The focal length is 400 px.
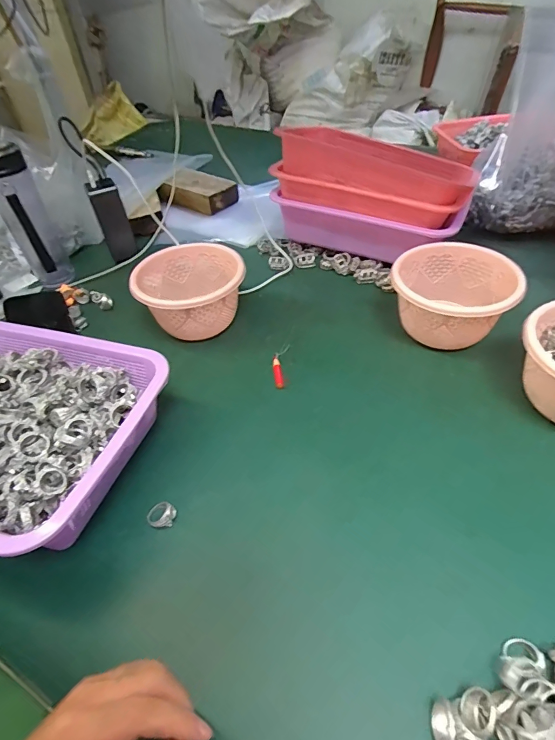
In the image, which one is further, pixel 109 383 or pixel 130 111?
pixel 130 111

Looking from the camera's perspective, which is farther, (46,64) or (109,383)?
(46,64)

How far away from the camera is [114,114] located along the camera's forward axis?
5.612ft

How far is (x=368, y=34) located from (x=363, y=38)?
21 millimetres

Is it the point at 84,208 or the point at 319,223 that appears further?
the point at 84,208

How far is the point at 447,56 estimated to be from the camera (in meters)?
1.735

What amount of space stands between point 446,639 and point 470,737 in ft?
0.262

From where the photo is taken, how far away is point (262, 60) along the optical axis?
1.838 meters

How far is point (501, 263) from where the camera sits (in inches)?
19.91

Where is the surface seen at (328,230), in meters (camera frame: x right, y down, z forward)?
(0.085, -0.230, 0.664)

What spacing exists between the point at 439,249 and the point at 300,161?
0.275 meters

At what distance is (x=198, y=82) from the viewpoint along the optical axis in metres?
2.087

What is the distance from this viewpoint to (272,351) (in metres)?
0.545

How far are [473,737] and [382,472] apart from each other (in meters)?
0.216

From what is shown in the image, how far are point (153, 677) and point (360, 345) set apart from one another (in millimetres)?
430

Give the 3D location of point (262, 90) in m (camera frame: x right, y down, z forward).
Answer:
(-0.070, -1.321, 1.895)

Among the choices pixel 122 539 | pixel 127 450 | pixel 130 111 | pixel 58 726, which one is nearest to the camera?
pixel 58 726

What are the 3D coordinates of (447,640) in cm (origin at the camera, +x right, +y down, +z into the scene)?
(14.0, 22.2, 32.8)

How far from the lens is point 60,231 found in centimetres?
72.5

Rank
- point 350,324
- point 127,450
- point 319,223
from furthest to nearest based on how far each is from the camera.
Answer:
point 319,223, point 350,324, point 127,450

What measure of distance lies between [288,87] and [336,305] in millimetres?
1682

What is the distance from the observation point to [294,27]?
1.688 m

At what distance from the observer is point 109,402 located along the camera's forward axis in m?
0.417
